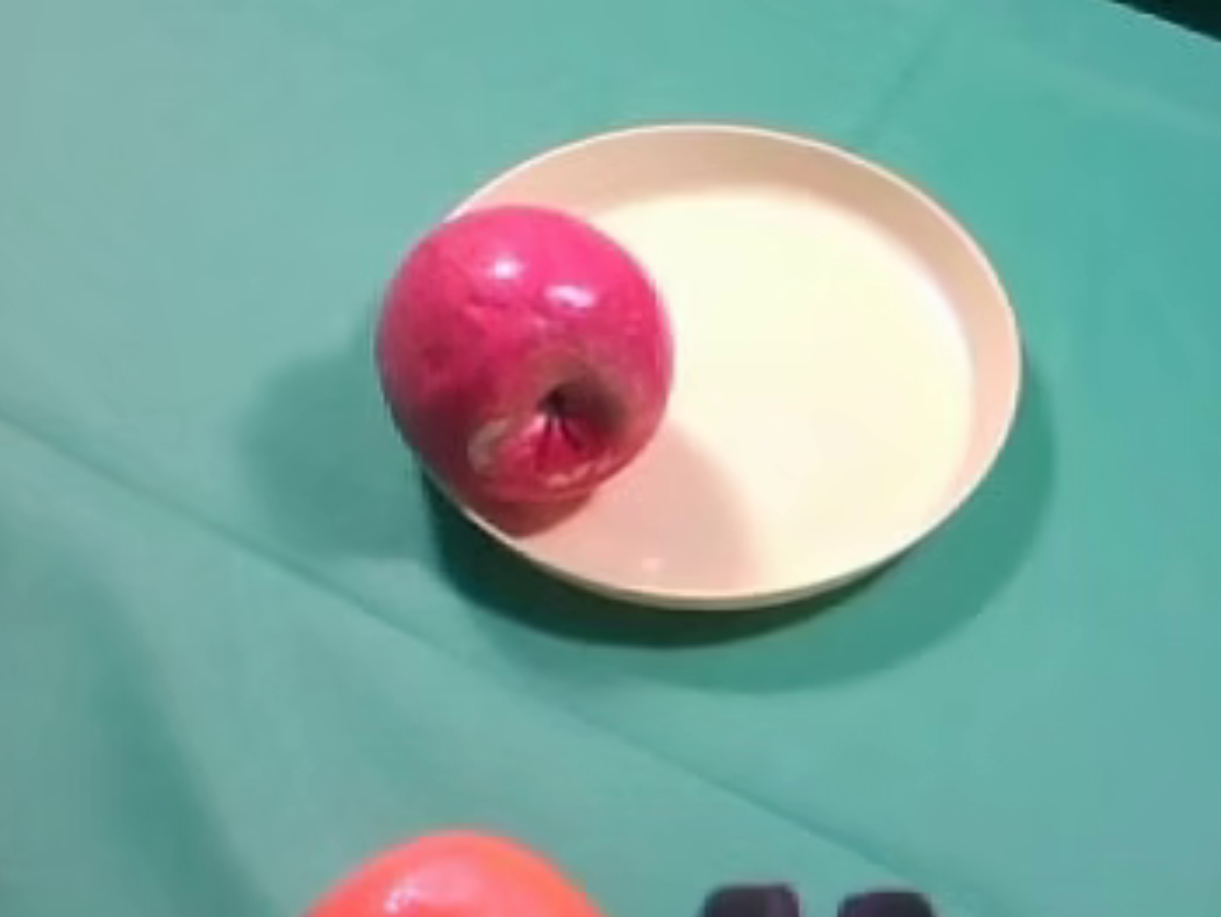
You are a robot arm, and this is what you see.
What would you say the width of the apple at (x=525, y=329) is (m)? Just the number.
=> 0.074
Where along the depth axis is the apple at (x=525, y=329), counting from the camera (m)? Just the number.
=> 0.419
